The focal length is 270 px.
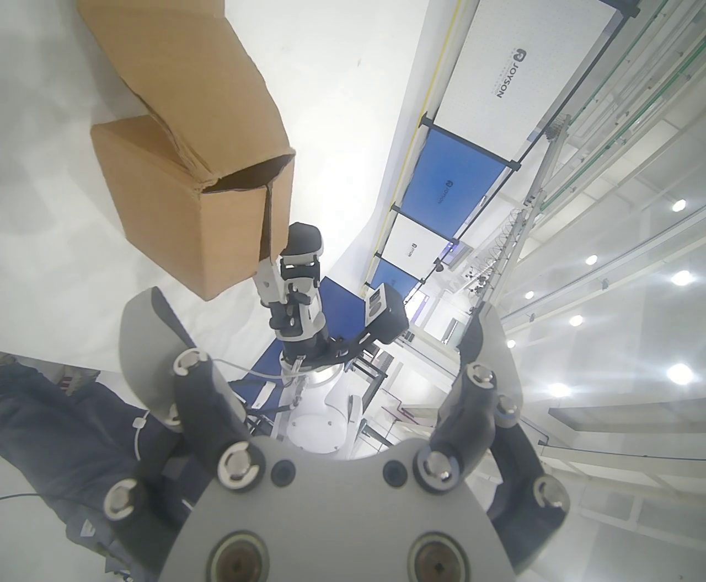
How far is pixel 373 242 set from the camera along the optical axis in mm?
4595

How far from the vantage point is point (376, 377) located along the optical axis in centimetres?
205.8

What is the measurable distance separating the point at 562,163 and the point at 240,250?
6.786m

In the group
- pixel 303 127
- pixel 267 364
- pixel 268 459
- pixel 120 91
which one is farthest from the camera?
pixel 267 364

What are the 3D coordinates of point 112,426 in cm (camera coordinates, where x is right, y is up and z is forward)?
(-73.3, -43.2, 78.7)

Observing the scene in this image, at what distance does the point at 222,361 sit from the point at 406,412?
7.985 metres

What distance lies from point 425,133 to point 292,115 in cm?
345.5

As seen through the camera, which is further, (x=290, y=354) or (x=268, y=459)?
(x=290, y=354)

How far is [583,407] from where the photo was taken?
447.8 centimetres

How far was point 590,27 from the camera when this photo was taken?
1607mm

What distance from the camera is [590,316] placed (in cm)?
441.7

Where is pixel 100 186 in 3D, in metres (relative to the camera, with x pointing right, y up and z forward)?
(-0.146, 0.063, 0.150)

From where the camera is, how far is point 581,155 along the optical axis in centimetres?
445.3

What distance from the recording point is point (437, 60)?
2.217m

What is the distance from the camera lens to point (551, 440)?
5.243 m

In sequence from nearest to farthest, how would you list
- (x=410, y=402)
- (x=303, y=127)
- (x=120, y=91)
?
1. (x=120, y=91)
2. (x=303, y=127)
3. (x=410, y=402)

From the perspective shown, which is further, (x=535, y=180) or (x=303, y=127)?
(x=535, y=180)

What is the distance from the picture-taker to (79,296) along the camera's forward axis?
17.3 centimetres

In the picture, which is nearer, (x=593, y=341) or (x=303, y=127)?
(x=303, y=127)

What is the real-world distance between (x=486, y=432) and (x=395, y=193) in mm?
4091

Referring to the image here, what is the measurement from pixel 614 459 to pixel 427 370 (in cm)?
354.1

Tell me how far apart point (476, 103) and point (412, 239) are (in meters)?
2.129

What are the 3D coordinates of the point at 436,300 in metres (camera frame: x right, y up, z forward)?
(2.557, -0.274, 7.259)
